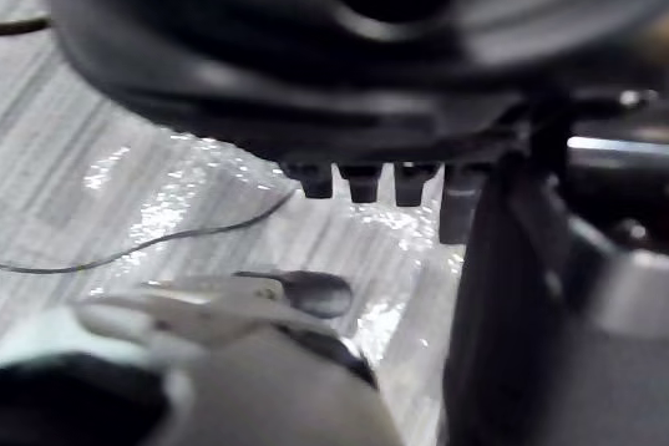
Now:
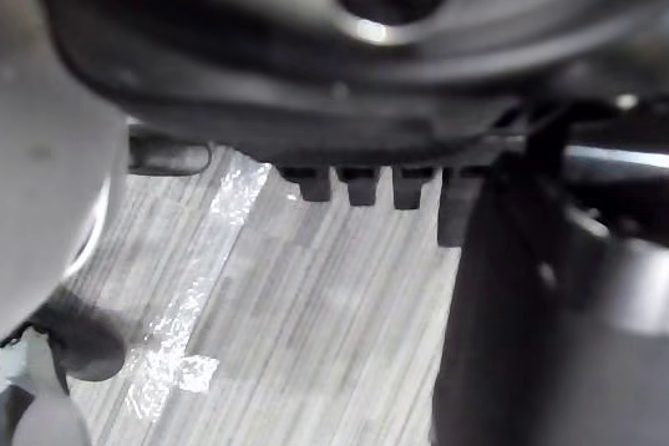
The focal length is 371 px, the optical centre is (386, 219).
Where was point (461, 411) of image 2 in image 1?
on the gripper
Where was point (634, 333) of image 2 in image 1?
moved
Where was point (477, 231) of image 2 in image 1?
on the gripper
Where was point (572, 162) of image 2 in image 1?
moved
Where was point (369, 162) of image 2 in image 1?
on the gripper
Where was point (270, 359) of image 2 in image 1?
out of view
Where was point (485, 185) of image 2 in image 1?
on the gripper
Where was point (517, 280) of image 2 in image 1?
on the gripper
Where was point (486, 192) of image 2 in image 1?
on the gripper
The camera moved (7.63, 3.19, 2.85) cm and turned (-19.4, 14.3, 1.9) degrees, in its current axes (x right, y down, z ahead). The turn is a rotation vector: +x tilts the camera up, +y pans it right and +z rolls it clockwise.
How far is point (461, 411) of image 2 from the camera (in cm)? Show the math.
In image 1: it moves with the camera, so can't triangulate
Depth by eye: about 6.4 cm
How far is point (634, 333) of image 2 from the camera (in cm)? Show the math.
In image 1: it moved, so can't triangulate
Depth by eye: about 4.2 cm
